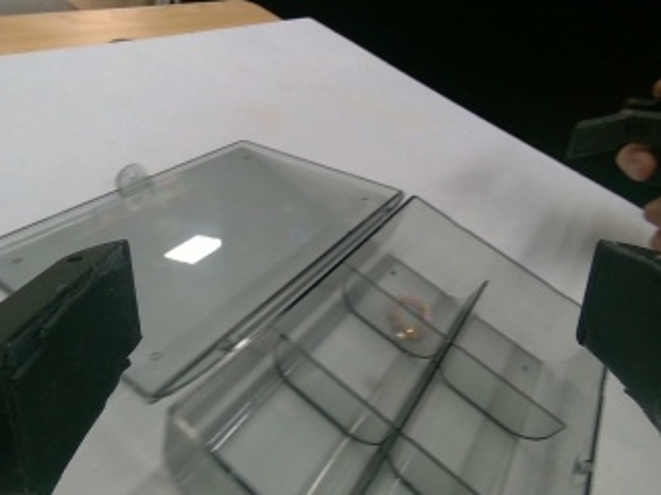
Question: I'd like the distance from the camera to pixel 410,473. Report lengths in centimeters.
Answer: 18.4 cm.

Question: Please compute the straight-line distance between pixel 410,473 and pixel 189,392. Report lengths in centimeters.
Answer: 10.2 cm.

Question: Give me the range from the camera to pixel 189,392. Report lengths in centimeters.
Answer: 13.4 cm.

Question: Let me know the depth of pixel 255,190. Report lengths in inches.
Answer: 11.1 in.

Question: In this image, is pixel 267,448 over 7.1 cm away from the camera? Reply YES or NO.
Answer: YES.

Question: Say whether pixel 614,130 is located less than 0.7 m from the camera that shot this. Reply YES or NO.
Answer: YES.

